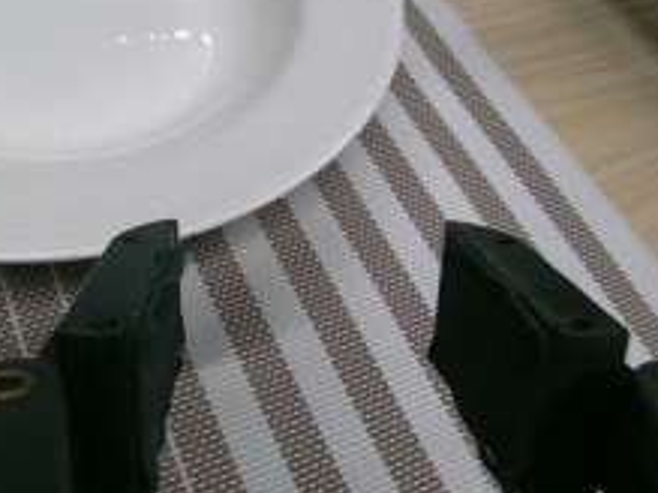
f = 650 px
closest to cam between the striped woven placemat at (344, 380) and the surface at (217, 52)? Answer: The striped woven placemat at (344, 380).
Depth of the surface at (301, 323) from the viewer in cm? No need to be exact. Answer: 18 cm.
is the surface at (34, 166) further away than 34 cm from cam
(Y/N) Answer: N.
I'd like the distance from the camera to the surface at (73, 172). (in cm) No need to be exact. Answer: 15 cm.
